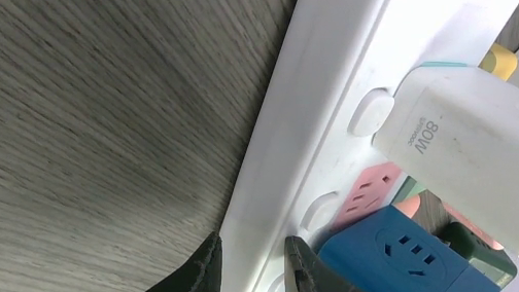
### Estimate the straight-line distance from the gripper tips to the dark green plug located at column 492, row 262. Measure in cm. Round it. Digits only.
32

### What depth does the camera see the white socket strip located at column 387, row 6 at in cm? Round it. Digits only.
10

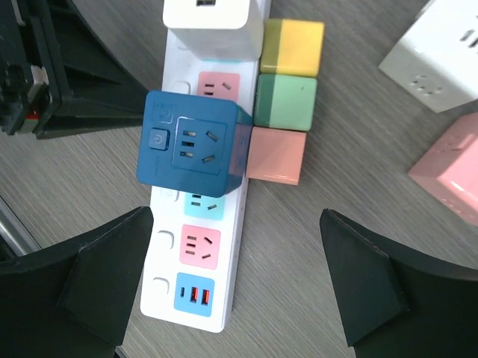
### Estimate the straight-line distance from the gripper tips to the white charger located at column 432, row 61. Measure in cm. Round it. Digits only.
15

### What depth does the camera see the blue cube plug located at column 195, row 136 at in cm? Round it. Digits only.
18

